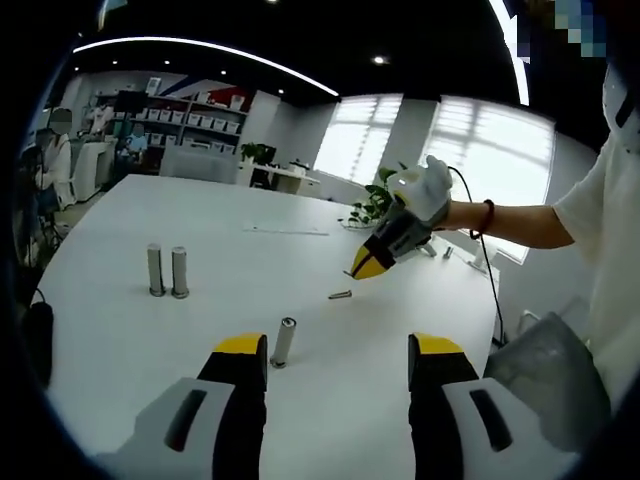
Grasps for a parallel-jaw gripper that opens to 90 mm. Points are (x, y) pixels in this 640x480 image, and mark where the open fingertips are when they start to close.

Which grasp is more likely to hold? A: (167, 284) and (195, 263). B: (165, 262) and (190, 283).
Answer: A

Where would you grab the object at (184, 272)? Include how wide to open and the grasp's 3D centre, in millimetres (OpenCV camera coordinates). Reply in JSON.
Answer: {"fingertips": [[167, 284], [189, 261]], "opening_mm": 62, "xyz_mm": [-194, 34, 211]}

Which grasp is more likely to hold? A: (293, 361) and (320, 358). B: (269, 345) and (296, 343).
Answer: B

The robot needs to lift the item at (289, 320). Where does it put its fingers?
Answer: [[276, 330], [290, 357]]

